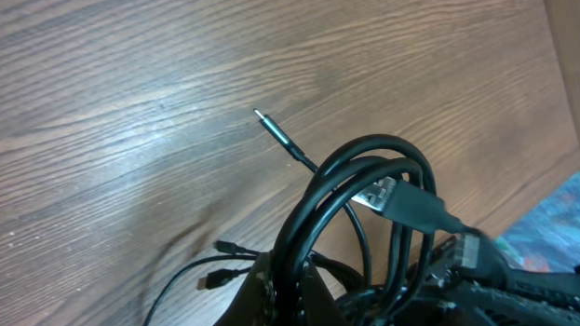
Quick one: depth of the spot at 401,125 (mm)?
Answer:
~453 mm
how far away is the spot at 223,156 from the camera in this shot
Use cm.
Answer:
~35.6 cm
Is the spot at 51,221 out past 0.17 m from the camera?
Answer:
yes
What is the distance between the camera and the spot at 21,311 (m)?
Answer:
~0.286 m
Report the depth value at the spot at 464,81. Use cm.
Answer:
~50.1 cm
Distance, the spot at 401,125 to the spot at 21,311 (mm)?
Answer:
~495 mm
